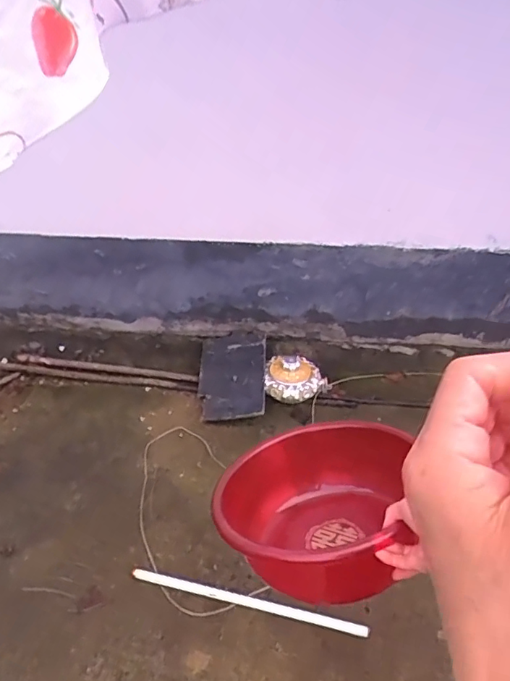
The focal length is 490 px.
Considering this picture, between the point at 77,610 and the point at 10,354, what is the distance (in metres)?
0.946

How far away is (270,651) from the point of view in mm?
1159

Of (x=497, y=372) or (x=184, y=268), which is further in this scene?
(x=184, y=268)

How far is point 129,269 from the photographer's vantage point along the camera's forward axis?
1512 mm

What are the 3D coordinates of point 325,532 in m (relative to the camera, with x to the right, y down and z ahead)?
(0.118, 0.323, 0.826)

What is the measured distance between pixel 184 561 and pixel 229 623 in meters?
0.192

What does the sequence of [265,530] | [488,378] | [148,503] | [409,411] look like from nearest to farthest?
[488,378]
[265,530]
[148,503]
[409,411]

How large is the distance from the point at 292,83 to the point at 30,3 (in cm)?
58.4

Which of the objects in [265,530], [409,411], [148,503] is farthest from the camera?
[409,411]

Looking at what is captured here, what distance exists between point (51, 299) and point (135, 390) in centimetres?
41.4

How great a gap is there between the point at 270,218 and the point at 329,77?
2.267 ft

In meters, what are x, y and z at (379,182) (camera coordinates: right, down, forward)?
(0.284, -0.360, 1.119)

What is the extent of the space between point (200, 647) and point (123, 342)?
0.965m

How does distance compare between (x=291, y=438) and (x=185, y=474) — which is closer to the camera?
(x=291, y=438)

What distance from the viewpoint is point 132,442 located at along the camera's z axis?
4.946ft

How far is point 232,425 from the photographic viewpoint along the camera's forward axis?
152.8 centimetres

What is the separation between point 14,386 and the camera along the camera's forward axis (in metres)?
1.580

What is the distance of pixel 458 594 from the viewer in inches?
6.26

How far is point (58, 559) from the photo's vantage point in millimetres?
1289

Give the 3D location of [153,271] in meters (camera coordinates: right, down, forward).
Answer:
(-0.314, -0.213, 1.517)

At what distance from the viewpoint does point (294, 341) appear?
1.715 meters

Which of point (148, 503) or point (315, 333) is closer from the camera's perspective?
point (148, 503)

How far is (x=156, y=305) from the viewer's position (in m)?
1.626
